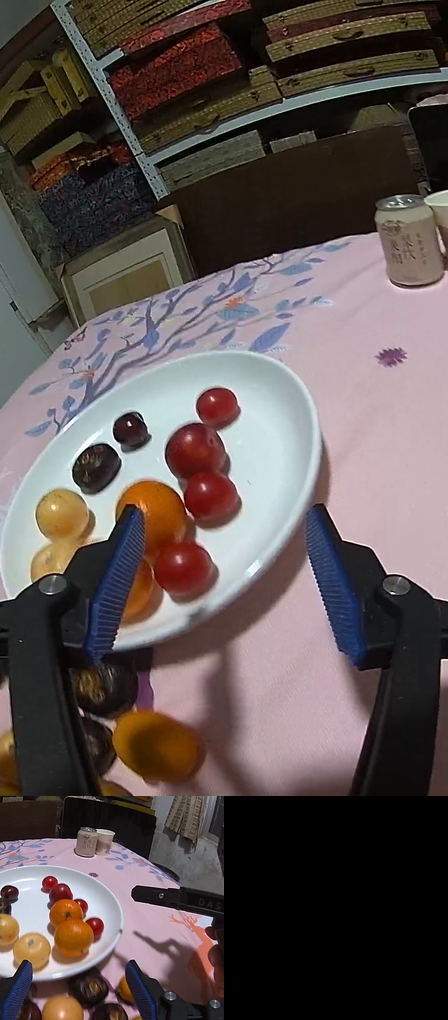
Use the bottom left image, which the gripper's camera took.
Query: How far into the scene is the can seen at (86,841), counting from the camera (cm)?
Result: It's about 48.4 cm away.
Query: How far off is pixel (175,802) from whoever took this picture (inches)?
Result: Pixel (175,802) sits about 52.4 in away.
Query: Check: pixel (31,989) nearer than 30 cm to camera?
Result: Yes.
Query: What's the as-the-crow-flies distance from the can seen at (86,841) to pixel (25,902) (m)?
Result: The distance is about 0.311 m.
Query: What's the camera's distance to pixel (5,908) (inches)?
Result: Depth: 8.1 in.
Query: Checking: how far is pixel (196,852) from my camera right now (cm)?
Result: I'd estimate 139.3 cm.
